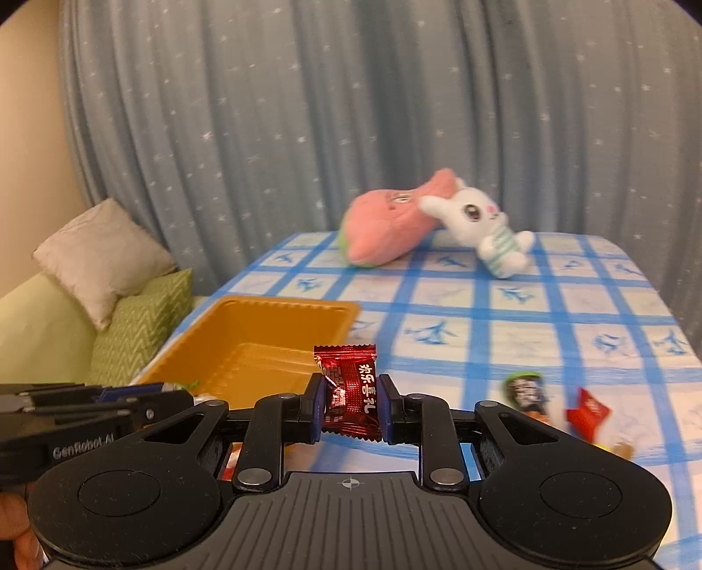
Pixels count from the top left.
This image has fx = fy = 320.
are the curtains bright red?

no, they're grayish blue

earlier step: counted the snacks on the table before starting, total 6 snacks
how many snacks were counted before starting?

6 snacks

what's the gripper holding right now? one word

packet

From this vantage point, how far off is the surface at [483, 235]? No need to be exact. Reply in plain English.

The distance from the camera to the surface at [483, 235] comes out to 47 cm.

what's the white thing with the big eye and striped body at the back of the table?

it's a plush bunny toy.

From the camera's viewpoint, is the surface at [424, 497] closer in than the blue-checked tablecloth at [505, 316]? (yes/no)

Yes.

